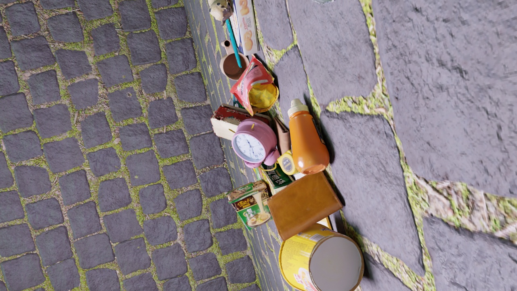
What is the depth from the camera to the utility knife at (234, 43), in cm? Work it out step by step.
Opposite edges: (226, 19), (241, 68)
Actual size across the view ≈ 14.0 cm
Size in the image = √((241 − 226)² + (68 − 19)²) = 51 px
Focal length ≈ 370 px
Depth = focal length × actual size ÷ size in the image = 370 × 14.0 ÷ 51 = 101.6 cm
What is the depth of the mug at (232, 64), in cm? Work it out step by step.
Opposite edges: (221, 42), (246, 67)
Actual size across the view ≈ 11.2 cm
Size in the image = √((246 − 221)² + (67 − 42)²) = 35 px
Depth = focal length × actual size ÷ size in the image = 370 × 11.2 ÷ 35 = 118.4 cm
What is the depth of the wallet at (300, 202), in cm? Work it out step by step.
Opposite edges: (273, 220), (332, 186)
Actual size across the view ≈ 13.1 cm
Size in the image = √((332 − 273)² + (220 − 186)²) = 68 px
Depth = focal length × actual size ÷ size in the image = 370 × 13.1 ÷ 68 = 71.3 cm
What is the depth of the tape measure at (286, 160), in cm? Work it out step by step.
Opposite edges: (284, 152), (292, 175)
Actual size across the view ≈ 5.7 cm
Size in the image = √((292 − 284)² + (175 − 152)²) = 24 px
Depth = focal length × actual size ÷ size in the image = 370 × 5.7 ÷ 24 = 87.9 cm
